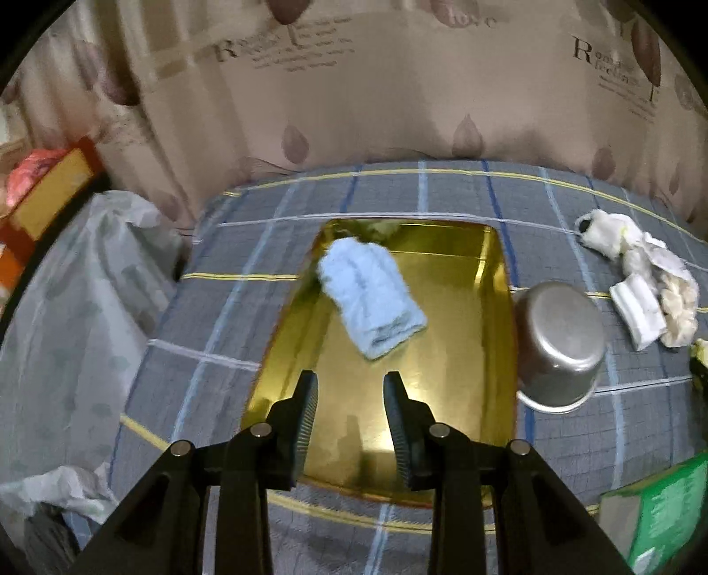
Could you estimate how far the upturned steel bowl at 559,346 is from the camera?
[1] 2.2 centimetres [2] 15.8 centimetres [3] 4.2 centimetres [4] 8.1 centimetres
[2]
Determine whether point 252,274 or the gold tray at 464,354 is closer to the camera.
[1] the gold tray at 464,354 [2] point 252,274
[1]
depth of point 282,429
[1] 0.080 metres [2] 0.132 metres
[1]
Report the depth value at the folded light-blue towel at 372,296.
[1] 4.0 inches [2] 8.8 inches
[2]
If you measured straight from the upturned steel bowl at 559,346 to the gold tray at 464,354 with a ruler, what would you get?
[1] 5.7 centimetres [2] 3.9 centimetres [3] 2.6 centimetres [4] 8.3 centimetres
[4]
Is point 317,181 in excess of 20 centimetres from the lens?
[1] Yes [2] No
[1]
